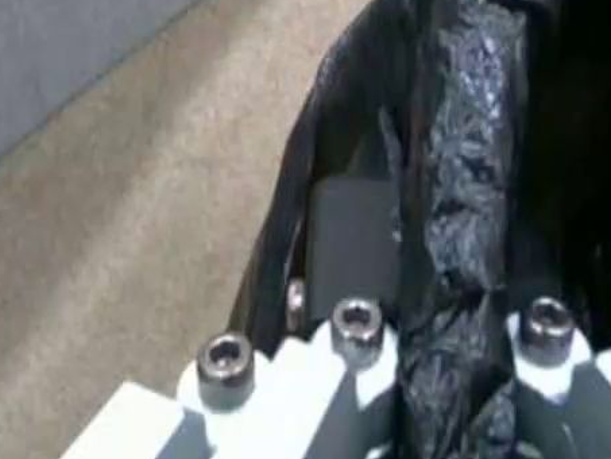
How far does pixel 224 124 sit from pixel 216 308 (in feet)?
0.428

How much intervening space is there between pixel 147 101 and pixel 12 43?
116 mm

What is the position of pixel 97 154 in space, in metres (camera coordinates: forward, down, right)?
(0.541, -0.046, -0.166)

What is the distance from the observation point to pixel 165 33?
1.964 feet

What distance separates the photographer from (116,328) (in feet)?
1.570

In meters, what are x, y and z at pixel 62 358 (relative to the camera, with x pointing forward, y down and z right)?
(0.468, 0.065, -0.165)

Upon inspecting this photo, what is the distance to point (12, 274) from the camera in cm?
49.4

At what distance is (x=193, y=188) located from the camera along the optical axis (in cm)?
53.0

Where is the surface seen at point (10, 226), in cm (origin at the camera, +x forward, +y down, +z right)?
(51.1, -0.3, -22.1)

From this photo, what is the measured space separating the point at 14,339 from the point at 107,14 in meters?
0.202

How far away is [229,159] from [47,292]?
15.6cm

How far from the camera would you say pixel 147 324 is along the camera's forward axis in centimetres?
48.0

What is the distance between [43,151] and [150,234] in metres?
0.108

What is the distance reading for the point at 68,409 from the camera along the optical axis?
454mm

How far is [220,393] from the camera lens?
3.61 inches

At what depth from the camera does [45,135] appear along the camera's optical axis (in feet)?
1.791

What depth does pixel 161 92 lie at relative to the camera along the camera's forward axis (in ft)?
1.871
